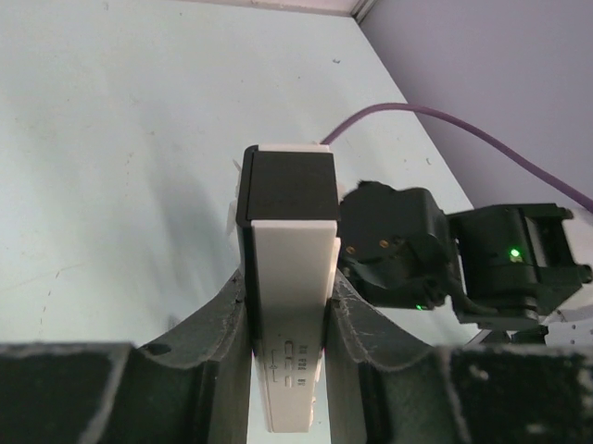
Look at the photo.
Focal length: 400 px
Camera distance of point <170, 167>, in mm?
506 millimetres from the camera.
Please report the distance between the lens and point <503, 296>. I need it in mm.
265 millimetres, roughly.
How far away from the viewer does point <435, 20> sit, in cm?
84.7 centimetres, roughly.
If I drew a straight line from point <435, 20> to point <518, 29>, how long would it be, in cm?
They're about 17.6 centimetres apart.
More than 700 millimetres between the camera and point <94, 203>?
No
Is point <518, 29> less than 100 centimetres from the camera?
Yes
